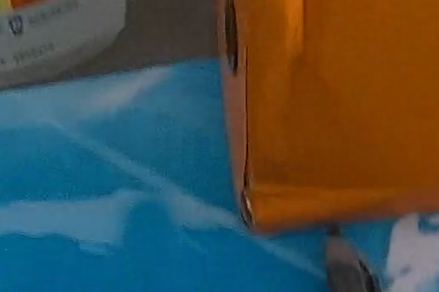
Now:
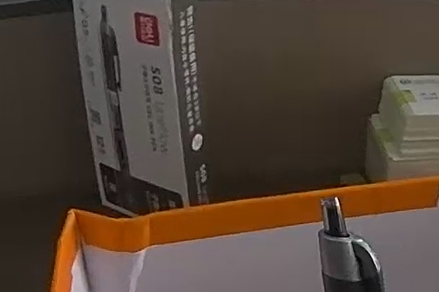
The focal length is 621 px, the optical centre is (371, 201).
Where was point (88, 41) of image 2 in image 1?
out of view
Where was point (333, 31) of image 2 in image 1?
out of view
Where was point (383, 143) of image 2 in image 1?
out of view
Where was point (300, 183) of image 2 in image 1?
out of view
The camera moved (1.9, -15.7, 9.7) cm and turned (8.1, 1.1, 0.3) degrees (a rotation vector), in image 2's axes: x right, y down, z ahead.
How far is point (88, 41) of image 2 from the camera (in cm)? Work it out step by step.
In image 1: out of view, so can't triangulate
Depth by eye ≈ 29.6 cm
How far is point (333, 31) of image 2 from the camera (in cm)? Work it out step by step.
In image 1: out of view, so can't triangulate
Depth by eye ≈ 36.1 cm
